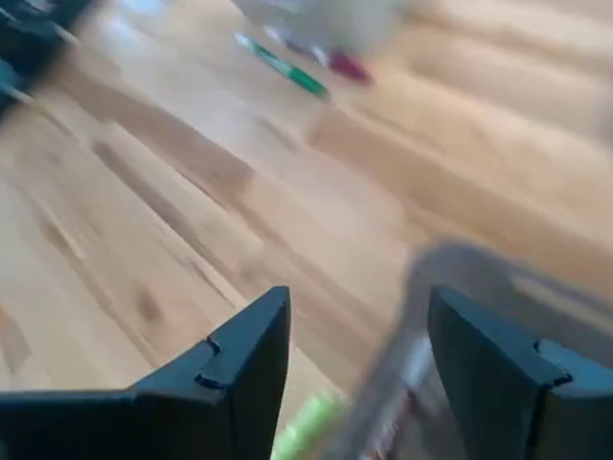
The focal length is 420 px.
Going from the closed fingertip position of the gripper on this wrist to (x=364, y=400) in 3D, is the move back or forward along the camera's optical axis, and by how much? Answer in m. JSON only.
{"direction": "forward", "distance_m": 0.155}

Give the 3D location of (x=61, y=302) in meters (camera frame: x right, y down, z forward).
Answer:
(-0.243, 0.072, 0.422)

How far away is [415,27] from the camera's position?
34.6 cm

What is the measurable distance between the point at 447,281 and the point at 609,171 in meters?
0.119

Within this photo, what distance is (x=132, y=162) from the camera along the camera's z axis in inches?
17.64

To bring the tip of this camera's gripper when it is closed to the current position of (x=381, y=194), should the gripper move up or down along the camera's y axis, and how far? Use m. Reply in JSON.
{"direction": "up", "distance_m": 0.045}

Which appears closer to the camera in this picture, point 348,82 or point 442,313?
point 442,313

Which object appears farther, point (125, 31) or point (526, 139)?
point (125, 31)

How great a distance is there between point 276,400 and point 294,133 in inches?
11.82

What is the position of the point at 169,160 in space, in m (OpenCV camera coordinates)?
(-0.138, -0.070, 0.424)

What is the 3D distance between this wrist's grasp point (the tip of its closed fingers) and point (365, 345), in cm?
17.8

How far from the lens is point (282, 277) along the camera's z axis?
1.053 ft

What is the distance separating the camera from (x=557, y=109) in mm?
271

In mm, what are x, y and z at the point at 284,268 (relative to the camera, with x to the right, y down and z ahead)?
(-17, 30, 323)

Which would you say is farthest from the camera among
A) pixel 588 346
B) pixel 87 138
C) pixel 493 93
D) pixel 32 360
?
pixel 87 138

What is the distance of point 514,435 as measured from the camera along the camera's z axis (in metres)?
0.066

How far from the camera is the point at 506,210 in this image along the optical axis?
264 mm

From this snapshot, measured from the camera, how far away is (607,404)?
4.8 centimetres

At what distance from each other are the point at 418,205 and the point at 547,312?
10.6cm

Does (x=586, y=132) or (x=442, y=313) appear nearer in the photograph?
(x=442, y=313)

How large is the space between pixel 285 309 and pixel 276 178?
0.271 metres

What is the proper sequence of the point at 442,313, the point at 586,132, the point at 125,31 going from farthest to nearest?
the point at 125,31, the point at 586,132, the point at 442,313

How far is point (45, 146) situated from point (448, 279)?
1.703 feet

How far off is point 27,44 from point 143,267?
0.424 meters

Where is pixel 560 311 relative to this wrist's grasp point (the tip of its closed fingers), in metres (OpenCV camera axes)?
(0.131, 0.028, 0.124)

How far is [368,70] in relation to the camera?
35.2 centimetres

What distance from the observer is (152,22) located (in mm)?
527
